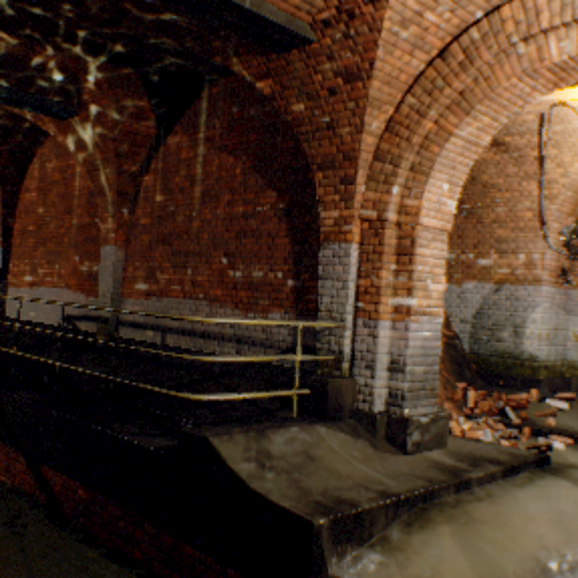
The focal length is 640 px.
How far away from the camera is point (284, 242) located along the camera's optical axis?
8.46m

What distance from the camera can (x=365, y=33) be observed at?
646 cm

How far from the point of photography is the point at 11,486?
8508 mm

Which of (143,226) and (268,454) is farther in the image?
(143,226)

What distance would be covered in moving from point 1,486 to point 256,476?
4.65 m

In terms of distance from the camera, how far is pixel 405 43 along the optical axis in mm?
6652

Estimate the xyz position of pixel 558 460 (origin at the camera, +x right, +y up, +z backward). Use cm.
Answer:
(332, -212, -843)

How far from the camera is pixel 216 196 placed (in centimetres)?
943

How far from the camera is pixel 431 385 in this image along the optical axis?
7579mm

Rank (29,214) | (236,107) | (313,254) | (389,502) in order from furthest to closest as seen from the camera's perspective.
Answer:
(29,214) → (236,107) → (313,254) → (389,502)

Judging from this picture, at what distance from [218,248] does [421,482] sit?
14.8ft

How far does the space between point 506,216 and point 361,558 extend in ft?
26.3

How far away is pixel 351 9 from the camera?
631cm

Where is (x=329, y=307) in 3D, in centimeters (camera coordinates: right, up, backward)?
(44, -20, -766)

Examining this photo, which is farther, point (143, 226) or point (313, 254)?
point (143, 226)

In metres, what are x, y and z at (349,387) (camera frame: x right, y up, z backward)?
(0.65, -1.10, -7.35)

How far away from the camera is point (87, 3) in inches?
278

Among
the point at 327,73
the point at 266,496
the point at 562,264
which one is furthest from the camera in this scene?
the point at 562,264

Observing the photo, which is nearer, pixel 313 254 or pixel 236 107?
pixel 313 254

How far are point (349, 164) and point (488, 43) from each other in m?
1.86

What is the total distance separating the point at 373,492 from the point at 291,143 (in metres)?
4.64

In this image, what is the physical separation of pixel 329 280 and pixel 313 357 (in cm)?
96

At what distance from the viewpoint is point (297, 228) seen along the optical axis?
27.3 ft
